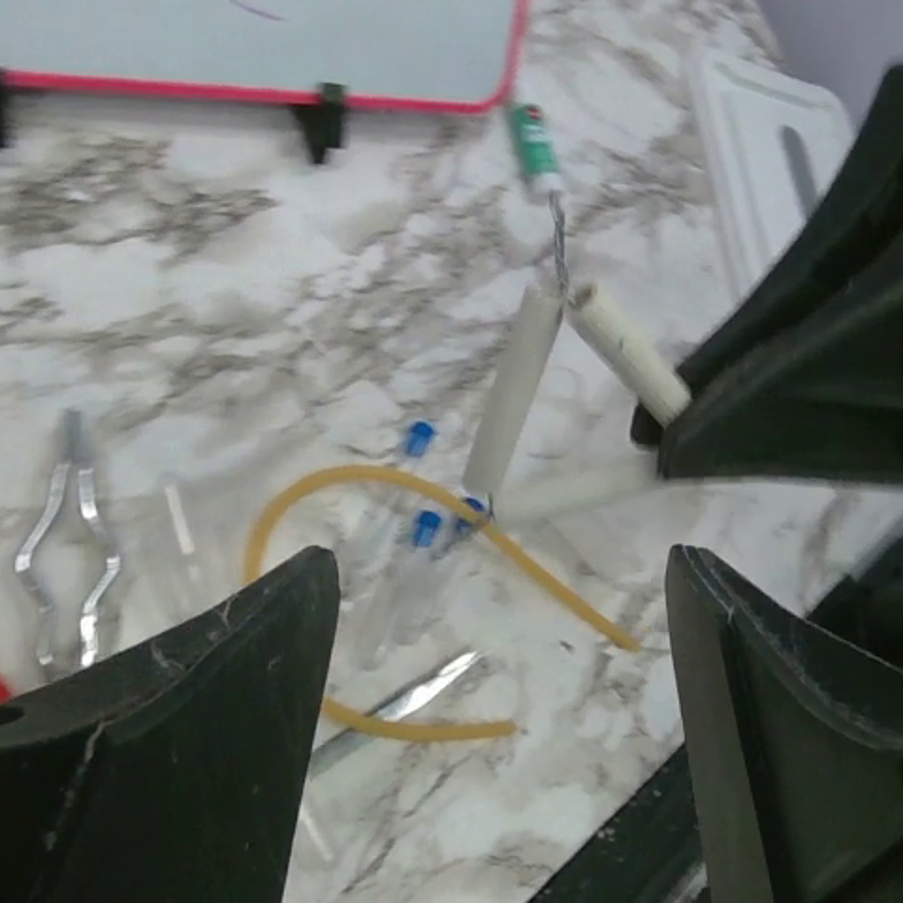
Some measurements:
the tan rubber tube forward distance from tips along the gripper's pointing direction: 68 millimetres.
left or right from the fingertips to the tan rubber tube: Left.
